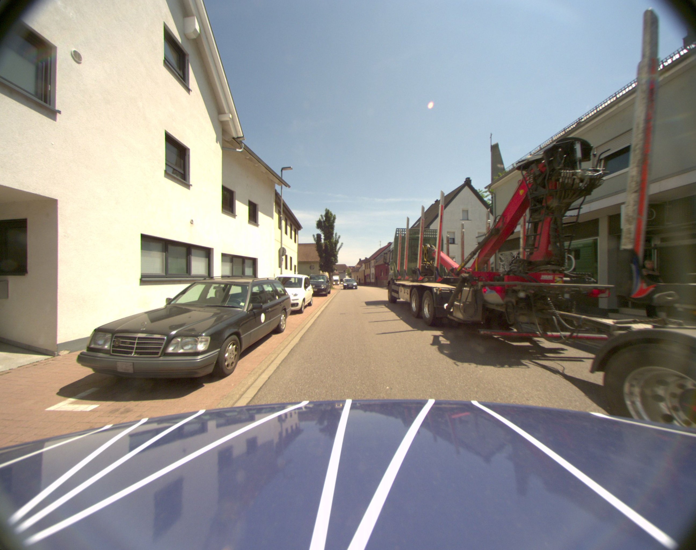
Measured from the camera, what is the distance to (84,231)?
4.60 meters

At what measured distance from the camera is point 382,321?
27.9 ft

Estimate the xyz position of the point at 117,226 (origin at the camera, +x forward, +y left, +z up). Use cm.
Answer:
(521, 495, 110)

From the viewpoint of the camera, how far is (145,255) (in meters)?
6.14

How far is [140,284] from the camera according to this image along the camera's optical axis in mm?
5968

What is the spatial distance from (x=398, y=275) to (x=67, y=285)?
10.2 meters

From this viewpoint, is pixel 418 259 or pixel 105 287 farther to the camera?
pixel 418 259

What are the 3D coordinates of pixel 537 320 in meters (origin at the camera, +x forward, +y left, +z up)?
(4.04, -3.11, -0.71)

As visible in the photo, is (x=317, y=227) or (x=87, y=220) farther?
(x=317, y=227)

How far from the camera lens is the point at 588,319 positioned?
3849mm

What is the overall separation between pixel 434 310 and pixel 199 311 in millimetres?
5744

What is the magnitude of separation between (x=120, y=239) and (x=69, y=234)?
0.94 m

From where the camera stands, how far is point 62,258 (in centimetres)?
425

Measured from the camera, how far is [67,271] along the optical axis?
14.2 feet

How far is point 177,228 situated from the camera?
6.99 m

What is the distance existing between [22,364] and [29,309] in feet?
2.99

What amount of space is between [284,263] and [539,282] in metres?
16.1

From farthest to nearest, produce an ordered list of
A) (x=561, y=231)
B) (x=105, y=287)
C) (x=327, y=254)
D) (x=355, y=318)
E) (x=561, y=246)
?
(x=327, y=254)
(x=355, y=318)
(x=105, y=287)
(x=561, y=246)
(x=561, y=231)

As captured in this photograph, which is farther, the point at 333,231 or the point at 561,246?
the point at 333,231

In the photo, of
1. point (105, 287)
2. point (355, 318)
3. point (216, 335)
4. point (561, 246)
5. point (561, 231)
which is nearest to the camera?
point (216, 335)

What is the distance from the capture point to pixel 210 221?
8520 mm

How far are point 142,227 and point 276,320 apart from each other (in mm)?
3882

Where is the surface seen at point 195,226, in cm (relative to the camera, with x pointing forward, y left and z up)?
(781, 492, 164)
